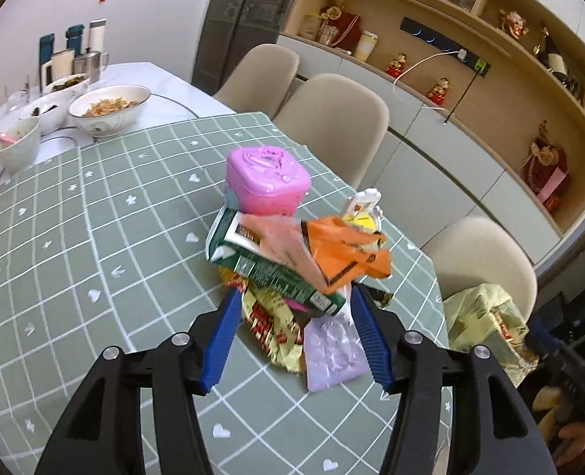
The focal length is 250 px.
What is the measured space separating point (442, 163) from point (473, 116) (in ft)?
1.265

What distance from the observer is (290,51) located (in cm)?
93.8

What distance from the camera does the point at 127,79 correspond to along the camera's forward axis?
53.0 centimetres

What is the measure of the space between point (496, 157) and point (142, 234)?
1081mm

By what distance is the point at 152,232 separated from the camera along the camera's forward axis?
0.848ft

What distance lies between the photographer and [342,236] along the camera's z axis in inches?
8.23

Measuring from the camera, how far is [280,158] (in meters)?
0.265

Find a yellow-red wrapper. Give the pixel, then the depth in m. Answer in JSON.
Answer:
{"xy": [269, 325], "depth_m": 0.226}

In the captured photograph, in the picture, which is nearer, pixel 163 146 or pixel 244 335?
pixel 244 335

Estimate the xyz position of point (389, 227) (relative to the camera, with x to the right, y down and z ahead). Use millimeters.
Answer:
(175, -17, 419)

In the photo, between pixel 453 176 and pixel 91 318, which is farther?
pixel 453 176

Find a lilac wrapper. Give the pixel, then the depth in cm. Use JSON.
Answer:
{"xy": [333, 349], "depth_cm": 24.3}

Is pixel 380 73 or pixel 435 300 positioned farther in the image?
pixel 380 73

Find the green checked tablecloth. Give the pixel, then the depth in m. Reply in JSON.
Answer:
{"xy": [97, 257], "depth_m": 0.210}

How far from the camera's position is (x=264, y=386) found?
197 mm

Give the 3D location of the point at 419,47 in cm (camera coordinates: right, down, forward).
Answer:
(62.8, -93.9, 82.4)

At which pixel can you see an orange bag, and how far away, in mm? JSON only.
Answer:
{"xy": [349, 252], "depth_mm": 215}

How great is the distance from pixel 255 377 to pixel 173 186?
0.267 m

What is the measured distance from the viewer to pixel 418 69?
890mm

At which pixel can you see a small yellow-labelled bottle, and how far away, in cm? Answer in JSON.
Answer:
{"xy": [363, 213], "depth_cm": 34.2}

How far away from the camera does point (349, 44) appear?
1.013 m

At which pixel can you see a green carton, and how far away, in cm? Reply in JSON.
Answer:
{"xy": [256, 265], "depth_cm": 22.0}

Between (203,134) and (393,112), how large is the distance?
2.625ft
